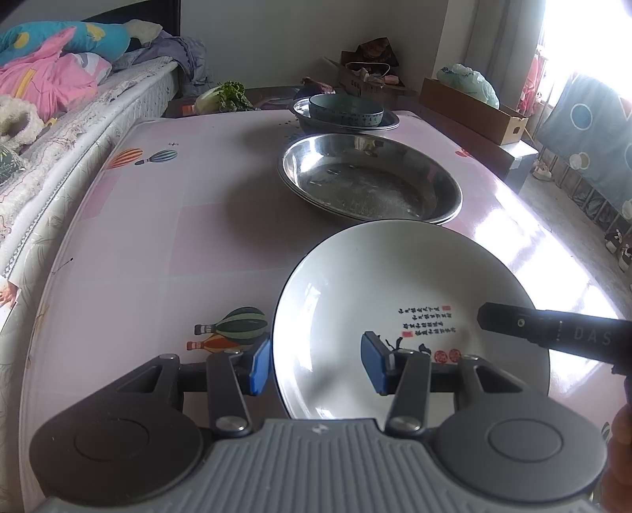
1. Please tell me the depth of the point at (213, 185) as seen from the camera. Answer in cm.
31.2 centimetres
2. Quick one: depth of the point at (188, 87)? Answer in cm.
131.5 centimetres
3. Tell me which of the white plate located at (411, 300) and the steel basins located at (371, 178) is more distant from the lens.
the steel basins
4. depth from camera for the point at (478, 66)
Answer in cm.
115.6 centimetres
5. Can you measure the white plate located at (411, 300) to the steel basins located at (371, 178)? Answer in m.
0.196 metres
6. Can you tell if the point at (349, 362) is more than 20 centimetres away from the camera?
no
